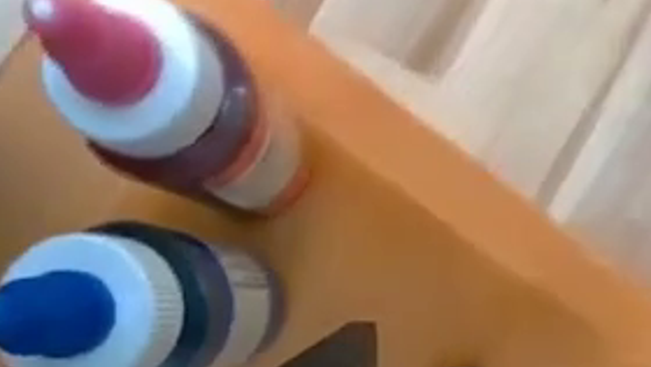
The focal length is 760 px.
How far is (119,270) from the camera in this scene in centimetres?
14.1

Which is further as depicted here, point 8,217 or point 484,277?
point 8,217

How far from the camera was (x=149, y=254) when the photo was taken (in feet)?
0.50

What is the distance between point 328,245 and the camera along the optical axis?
225mm

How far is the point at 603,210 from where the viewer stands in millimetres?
218

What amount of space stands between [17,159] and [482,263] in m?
0.14

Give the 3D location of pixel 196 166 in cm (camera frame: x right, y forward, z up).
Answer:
(-2.4, 15.7, 0.3)

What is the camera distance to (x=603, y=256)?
0.22m

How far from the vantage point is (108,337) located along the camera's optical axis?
0.444 ft

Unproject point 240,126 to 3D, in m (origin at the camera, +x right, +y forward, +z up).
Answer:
(-0.016, 0.160, 0.011)

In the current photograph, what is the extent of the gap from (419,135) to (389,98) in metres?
0.01

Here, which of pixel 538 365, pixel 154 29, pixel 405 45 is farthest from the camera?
pixel 405 45

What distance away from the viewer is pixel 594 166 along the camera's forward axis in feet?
0.72

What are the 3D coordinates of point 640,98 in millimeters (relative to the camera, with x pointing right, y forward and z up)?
(96, 219, 27)

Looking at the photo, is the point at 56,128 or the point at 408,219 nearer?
the point at 408,219

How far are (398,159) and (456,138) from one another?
2.0 centimetres

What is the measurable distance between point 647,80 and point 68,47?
167mm

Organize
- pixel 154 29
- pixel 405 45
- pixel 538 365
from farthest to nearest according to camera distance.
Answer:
pixel 405 45, pixel 538 365, pixel 154 29

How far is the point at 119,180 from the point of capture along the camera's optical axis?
24.0 cm

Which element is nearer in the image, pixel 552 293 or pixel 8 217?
pixel 552 293

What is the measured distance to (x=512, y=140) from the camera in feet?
0.74

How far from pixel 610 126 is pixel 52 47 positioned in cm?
15.9
